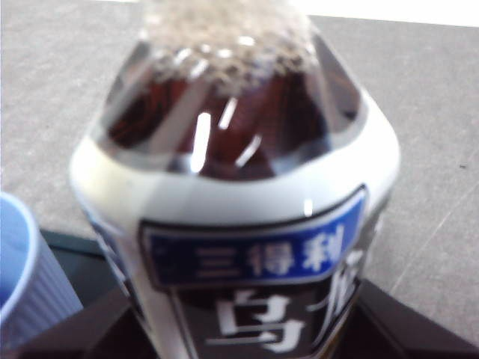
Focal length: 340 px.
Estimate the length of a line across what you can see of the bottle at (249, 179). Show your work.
Actual size: about 27.1 cm
Edge pixels: (71, 179), (394, 179)
Size in pixels = 394 - 71 = 323 px
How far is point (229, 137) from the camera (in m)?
0.065
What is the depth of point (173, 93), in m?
0.071
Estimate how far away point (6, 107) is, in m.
0.355
